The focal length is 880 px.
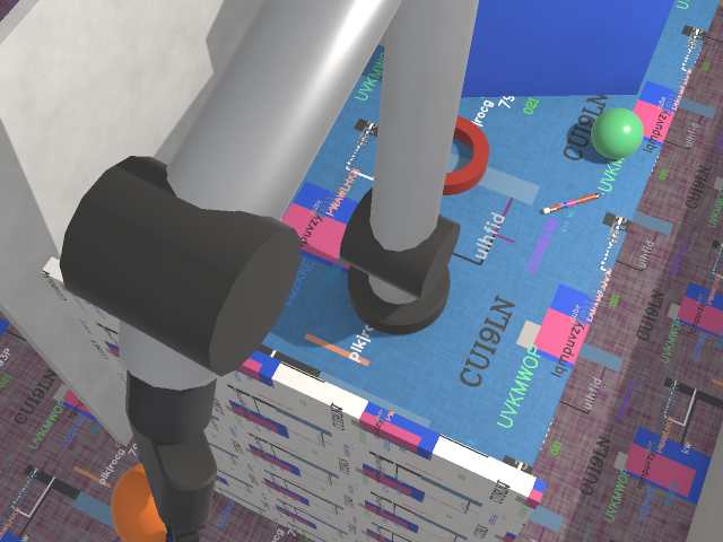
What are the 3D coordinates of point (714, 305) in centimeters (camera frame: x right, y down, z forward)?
(73.1, 7.1, 181.4)

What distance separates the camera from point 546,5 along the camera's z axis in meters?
1.073

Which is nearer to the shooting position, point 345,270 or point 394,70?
point 394,70

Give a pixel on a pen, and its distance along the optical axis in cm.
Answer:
(572, 202), 113.4 cm

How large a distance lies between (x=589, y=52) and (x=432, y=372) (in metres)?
0.473

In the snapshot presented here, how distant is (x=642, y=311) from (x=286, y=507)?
33.60 inches

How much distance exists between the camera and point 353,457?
0.969 meters

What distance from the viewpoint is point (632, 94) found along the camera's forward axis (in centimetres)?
122.3

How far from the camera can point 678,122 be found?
2036 mm

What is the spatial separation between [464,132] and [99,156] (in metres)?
0.504

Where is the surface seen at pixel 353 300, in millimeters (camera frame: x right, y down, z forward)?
(-10, 36, 1050)

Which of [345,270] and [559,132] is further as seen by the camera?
[559,132]

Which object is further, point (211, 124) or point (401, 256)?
point (401, 256)

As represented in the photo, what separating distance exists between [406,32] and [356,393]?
0.468 m

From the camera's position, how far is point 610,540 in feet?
5.236

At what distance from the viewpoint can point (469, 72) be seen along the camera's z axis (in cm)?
118.2

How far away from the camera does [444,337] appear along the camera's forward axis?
105.6 centimetres

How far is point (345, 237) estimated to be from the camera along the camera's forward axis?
956 millimetres

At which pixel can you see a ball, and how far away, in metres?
(617, 133), 1.120 metres
